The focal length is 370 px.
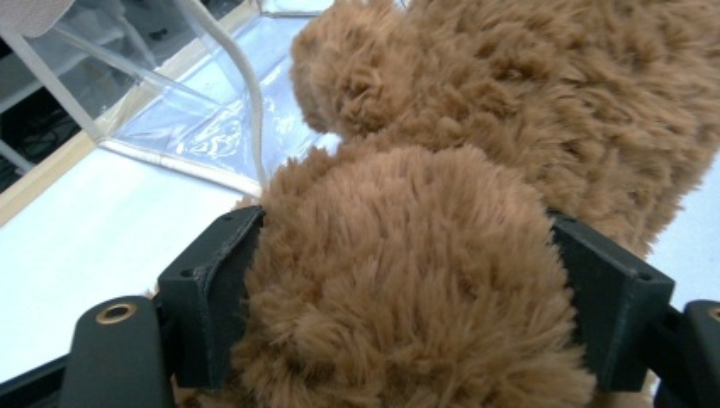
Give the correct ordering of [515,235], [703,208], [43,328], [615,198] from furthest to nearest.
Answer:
[43,328], [703,208], [615,198], [515,235]

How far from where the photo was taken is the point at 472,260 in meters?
0.071

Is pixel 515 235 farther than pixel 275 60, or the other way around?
pixel 275 60

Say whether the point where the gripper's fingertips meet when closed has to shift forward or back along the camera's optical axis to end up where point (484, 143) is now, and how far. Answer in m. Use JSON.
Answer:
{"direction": "back", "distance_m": 0.020}

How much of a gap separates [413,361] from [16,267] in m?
0.323

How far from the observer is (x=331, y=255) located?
7.6 centimetres

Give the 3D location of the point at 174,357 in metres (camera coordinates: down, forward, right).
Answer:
(0.027, 0.065, -0.033)

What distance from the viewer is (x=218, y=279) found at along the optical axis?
0.069m

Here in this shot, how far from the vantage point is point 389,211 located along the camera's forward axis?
7.8 centimetres

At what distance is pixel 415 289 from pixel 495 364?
0.72 inches

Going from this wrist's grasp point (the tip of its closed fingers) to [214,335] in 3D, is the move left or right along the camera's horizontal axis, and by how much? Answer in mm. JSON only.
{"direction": "left", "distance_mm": 36}

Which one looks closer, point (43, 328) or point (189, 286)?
point (189, 286)

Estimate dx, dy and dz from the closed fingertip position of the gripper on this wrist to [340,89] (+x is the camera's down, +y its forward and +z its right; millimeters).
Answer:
(-44, 3, -16)

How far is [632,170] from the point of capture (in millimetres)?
97

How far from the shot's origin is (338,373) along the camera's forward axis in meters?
0.065

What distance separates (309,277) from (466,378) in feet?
0.112

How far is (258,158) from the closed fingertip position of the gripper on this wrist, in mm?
146

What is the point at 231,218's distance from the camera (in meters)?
0.087

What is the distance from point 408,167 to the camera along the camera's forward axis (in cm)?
8.5

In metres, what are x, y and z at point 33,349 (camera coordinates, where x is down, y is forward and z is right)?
(0.085, 0.214, -0.191)

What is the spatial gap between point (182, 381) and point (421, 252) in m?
0.051

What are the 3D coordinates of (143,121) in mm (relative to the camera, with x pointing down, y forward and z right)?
(-78, 348, -206)

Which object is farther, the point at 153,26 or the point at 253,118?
the point at 153,26

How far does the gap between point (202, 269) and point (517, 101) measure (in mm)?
83

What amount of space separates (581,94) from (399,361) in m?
0.080

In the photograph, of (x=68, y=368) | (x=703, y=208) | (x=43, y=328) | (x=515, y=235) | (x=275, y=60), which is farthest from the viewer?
(x=275, y=60)

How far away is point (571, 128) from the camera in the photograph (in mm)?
92
